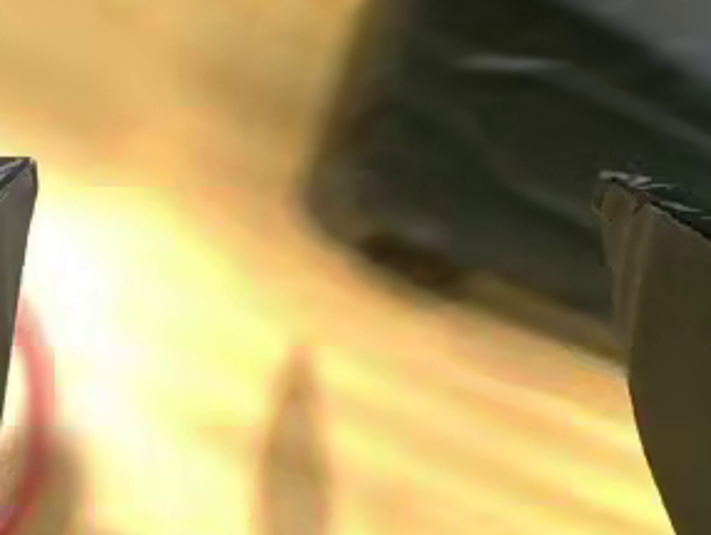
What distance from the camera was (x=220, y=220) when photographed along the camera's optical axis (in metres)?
0.243

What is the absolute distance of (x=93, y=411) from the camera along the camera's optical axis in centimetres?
22.2

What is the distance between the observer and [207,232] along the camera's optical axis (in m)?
0.241

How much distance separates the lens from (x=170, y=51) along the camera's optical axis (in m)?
0.246

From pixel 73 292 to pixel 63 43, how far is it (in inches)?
2.46

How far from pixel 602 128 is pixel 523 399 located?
0.073 m

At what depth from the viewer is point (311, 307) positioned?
0.248 m

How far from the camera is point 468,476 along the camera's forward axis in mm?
257

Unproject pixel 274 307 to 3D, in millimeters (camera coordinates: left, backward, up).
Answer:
(20, -244, -9)

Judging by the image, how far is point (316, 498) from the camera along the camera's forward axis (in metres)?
0.240

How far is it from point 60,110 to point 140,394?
71 mm

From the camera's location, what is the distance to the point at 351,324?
252 millimetres

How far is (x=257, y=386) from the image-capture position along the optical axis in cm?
23.9

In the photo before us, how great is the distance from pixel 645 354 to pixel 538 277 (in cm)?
12.8

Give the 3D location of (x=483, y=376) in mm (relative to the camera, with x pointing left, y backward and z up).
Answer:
(-32, -265, -27)

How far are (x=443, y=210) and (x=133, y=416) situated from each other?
0.284 ft

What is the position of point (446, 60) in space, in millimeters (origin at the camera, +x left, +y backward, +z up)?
(-22, -244, 52)
